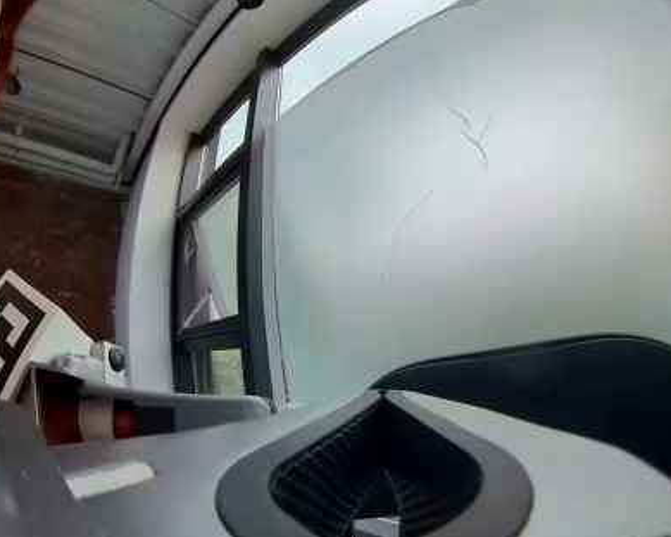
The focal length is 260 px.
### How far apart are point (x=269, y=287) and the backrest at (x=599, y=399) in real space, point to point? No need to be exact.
91 cm

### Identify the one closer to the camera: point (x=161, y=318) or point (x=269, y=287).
point (x=269, y=287)

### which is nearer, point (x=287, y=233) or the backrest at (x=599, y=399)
the backrest at (x=599, y=399)

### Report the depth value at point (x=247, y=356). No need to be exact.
83 cm

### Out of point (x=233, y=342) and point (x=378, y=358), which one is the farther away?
point (x=233, y=342)

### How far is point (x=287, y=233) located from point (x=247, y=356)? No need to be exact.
43 cm

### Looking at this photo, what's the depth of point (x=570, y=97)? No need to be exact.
36 cm

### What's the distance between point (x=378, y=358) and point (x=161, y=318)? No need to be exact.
136 cm

